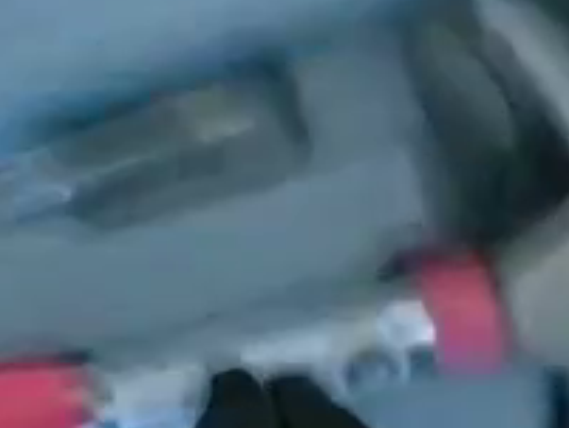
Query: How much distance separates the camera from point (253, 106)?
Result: approximately 136mm
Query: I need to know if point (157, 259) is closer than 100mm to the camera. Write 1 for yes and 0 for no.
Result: 0
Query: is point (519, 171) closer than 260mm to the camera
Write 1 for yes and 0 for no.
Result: 1
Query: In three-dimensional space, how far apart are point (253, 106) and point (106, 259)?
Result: approximately 31mm
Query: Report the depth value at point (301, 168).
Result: approximately 137mm
